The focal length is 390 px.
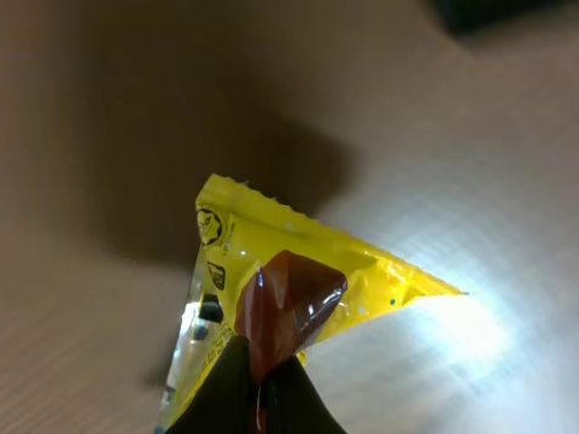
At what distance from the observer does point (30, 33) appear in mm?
100

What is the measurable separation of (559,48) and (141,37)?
0.345 ft

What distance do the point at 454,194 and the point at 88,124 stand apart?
105mm

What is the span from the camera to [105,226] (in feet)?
0.38

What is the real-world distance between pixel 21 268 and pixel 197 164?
0.07 meters

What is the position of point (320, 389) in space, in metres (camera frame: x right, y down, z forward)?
(0.010, 0.058, 0.132)

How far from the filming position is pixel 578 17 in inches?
3.92

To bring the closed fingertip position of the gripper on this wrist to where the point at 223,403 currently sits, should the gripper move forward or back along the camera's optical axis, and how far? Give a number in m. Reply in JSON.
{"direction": "back", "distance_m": 0.033}

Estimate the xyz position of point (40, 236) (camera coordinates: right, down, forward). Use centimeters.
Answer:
(-7.9, 0.6, 11.7)

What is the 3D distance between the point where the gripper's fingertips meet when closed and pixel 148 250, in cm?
4.7

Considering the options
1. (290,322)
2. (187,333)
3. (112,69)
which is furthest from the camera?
(187,333)

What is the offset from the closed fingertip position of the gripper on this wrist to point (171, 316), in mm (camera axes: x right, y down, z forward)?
(-29, -1, 30)

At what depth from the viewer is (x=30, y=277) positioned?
0.12 metres

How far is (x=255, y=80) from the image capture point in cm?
10.3

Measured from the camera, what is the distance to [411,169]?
0.11 meters

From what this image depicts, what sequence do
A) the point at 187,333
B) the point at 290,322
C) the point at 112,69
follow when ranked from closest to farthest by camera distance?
the point at 290,322, the point at 112,69, the point at 187,333

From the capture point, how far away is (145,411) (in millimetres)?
136

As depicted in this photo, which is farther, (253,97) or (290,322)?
(253,97)

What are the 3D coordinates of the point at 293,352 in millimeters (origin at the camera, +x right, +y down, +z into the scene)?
(1, 28, 81)

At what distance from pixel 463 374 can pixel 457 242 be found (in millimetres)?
46

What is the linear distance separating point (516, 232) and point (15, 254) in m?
0.15

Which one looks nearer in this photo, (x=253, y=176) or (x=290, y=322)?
(x=290, y=322)

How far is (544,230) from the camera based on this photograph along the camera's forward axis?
0.12 meters

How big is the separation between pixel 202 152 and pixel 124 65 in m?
0.03

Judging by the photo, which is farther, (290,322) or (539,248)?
(539,248)

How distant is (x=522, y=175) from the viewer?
0.11 metres

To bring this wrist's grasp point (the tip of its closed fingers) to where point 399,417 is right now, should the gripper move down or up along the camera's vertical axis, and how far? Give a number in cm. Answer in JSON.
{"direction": "down", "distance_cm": 3.4}
